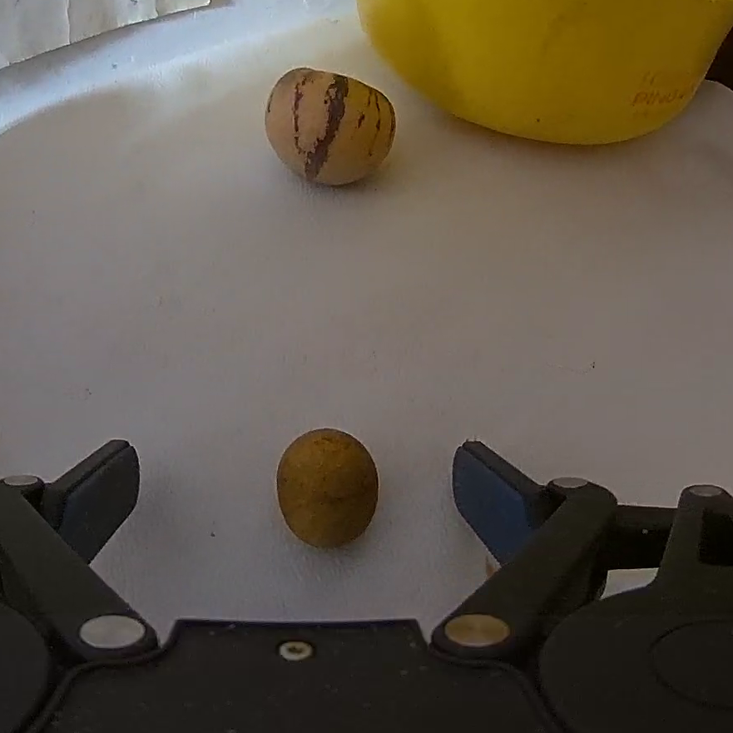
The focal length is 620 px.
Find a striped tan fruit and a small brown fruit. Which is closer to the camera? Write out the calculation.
Striped tan fruit: at (328, 126), depth ≈ 21.3 cm
Small brown fruit: at (328, 471), depth ≈ 14.4 cm
Comparison: 14.4 < 21.3
Closer: small brown fruit
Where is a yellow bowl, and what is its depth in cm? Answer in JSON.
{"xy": [507, 35], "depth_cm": 19.4}
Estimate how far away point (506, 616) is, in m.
0.058
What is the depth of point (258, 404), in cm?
18.3
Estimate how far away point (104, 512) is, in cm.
11.6
